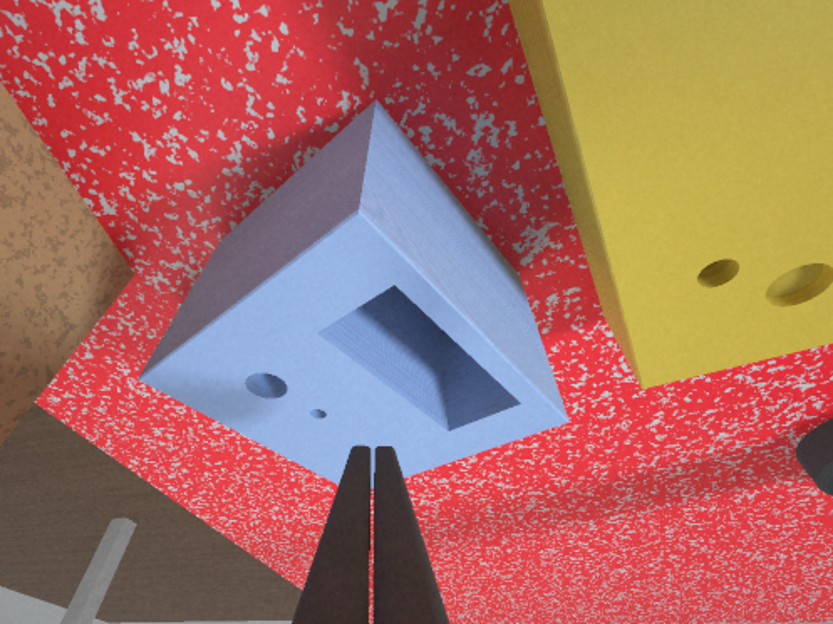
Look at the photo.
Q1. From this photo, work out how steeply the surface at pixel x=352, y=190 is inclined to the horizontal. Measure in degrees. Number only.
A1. 90

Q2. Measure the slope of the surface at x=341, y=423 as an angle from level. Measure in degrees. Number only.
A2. 0

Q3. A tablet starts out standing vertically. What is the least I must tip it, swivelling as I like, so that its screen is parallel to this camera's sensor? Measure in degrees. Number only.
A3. 46

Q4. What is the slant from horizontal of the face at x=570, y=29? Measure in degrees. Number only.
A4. 0

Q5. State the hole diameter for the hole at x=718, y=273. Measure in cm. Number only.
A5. 1

